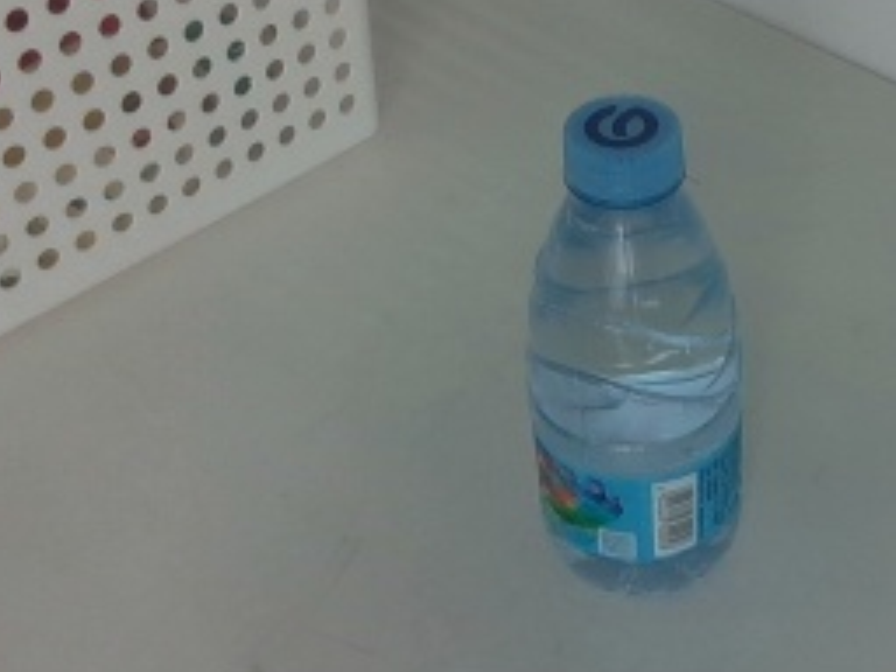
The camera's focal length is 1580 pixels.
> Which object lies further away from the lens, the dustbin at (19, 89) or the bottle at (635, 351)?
Looks like the dustbin.
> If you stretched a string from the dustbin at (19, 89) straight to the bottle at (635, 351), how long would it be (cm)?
Best guess: 25.6 cm.
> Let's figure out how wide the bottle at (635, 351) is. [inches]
Maybe 2.4 in.
